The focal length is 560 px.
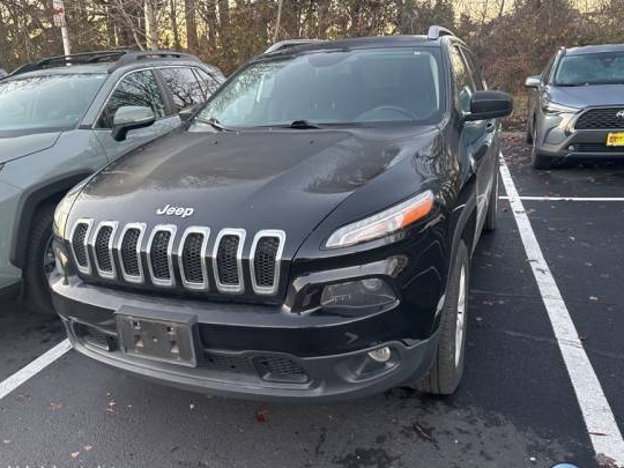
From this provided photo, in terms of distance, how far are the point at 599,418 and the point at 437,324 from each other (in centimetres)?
100

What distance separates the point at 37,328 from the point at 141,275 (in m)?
2.04

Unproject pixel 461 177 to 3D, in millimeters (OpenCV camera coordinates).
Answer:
(761, -287, 2892)

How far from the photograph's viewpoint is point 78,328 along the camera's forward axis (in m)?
2.60

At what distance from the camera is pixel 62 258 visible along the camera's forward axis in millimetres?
2641

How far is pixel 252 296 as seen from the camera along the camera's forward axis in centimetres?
218

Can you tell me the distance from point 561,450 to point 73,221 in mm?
2412

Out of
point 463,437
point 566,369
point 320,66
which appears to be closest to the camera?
point 463,437

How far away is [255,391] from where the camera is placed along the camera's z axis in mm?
2204

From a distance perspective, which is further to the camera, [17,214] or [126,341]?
[17,214]

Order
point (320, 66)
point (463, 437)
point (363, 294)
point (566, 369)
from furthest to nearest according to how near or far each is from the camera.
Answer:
1. point (320, 66)
2. point (566, 369)
3. point (463, 437)
4. point (363, 294)

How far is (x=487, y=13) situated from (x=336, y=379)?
51.5 ft

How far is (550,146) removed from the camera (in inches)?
288

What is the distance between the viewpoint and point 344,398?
7.25 feet

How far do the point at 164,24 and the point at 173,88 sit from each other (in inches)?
411

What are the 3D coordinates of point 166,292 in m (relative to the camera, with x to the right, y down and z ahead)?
(-0.60, 0.25, 2.31)

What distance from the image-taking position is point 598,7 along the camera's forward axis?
14.1 metres

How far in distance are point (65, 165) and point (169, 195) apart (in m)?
1.72

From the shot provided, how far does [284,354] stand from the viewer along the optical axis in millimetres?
2141

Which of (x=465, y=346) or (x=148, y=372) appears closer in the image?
(x=148, y=372)

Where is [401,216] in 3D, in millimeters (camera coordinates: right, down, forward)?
(353, -68, 2232)

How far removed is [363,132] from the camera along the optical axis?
304 cm
